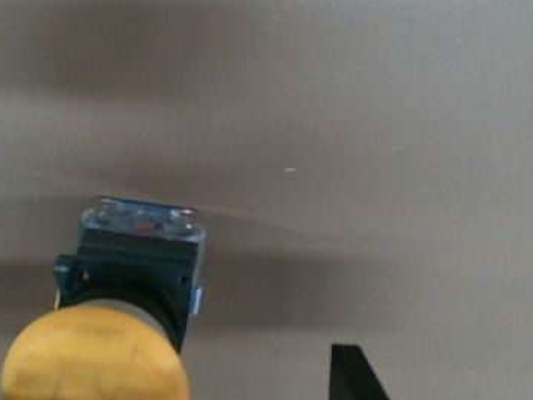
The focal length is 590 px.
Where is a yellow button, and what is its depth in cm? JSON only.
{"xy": [96, 385], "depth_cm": 11.4}
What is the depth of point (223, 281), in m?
0.20
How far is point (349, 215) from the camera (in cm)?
19.0
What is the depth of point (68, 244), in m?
0.19
